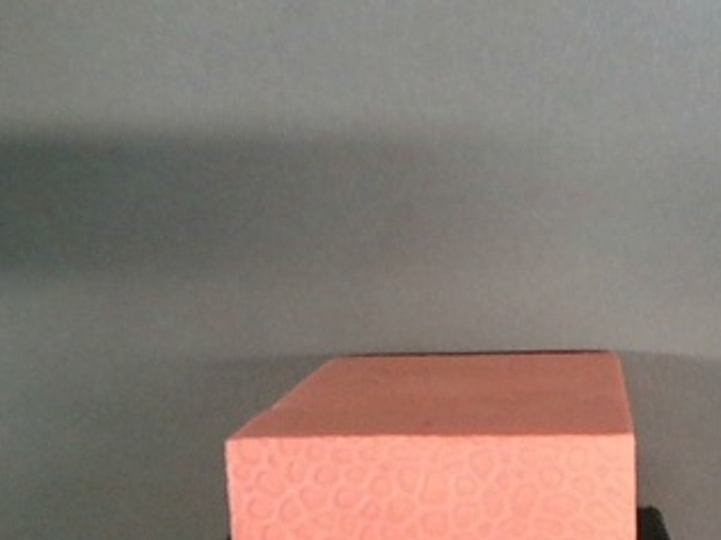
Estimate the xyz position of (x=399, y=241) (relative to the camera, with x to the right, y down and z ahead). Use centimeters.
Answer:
(0.8, -0.6, 18.3)

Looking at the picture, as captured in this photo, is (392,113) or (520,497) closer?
(520,497)

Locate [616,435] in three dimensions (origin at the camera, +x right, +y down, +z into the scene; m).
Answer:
(0.034, 0.022, 0.115)

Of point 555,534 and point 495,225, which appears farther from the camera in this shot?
point 495,225

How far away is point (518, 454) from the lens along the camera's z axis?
0.388 ft

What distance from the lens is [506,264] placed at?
0.180m

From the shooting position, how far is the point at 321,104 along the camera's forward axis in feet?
0.591

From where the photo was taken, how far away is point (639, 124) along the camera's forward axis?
0.168 metres

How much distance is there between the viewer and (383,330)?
0.188 metres

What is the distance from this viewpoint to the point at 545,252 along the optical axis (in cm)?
17.7

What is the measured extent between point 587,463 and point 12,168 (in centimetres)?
13.7

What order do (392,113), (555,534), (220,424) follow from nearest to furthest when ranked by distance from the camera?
(555,534), (392,113), (220,424)

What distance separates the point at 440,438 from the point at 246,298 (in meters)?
0.081

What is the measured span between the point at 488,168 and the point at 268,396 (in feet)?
0.222

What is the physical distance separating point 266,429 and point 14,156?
9.6cm

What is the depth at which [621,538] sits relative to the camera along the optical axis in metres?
0.116

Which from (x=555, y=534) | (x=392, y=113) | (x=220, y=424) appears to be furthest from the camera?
(x=220, y=424)

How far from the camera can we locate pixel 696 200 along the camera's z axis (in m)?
0.169

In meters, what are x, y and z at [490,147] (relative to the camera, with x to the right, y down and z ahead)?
(0.026, -0.025, 0.175)

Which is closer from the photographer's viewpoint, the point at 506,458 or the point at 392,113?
the point at 506,458

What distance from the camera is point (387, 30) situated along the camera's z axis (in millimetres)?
174

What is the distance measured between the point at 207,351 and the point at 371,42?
2.91 inches
